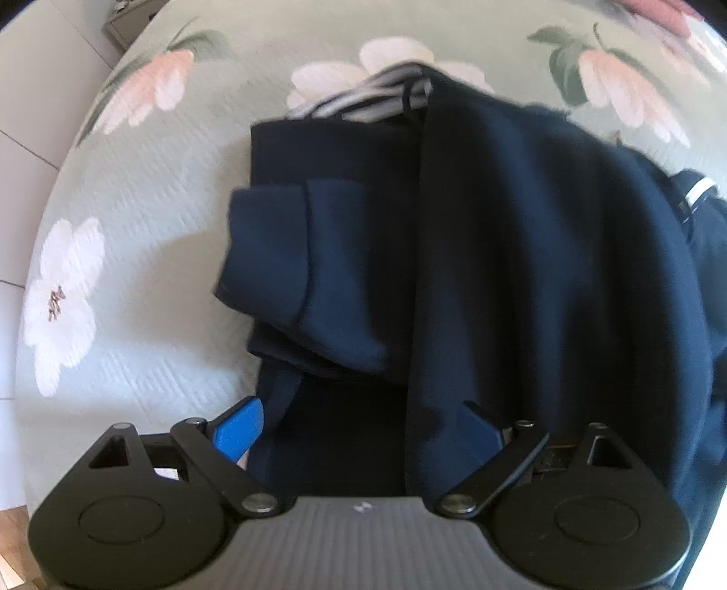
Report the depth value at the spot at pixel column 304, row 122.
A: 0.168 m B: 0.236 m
B: 0.236 m
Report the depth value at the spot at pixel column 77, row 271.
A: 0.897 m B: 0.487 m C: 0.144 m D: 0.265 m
D: 0.265 m
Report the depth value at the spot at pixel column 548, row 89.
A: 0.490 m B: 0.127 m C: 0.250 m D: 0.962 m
C: 0.250 m
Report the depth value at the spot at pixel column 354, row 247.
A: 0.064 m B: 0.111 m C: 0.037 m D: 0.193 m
D: 0.193 m
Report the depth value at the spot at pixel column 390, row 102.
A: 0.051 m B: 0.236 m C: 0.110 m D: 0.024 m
B: 0.236 m
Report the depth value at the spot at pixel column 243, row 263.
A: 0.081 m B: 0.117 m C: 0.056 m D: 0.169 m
D: 0.169 m
